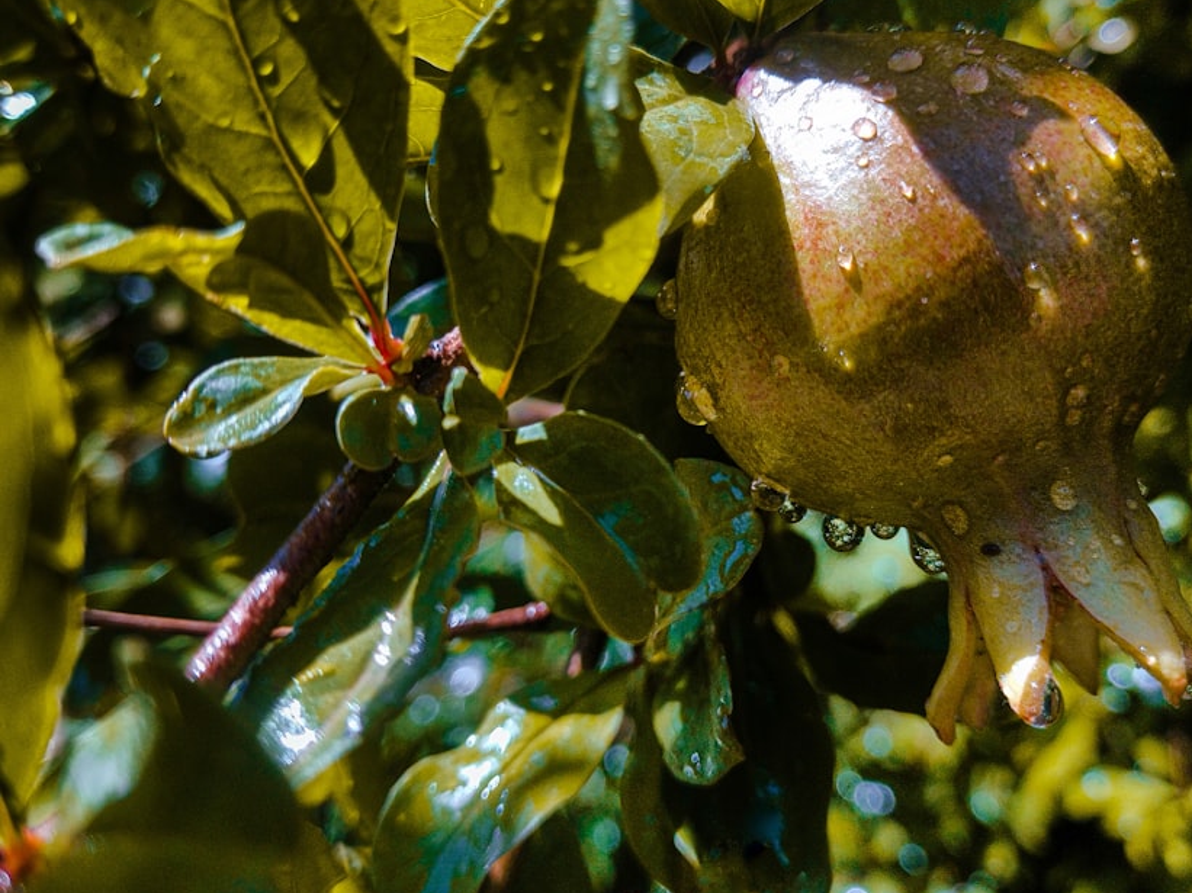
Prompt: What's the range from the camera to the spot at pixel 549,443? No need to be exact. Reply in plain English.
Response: The range from the camera to the spot at pixel 549,443 is 20 centimetres.

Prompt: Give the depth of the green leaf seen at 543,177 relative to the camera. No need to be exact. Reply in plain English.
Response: Seen from the camera, the green leaf seen at 543,177 lies at a depth of 19 centimetres.

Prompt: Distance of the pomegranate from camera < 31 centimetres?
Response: Yes

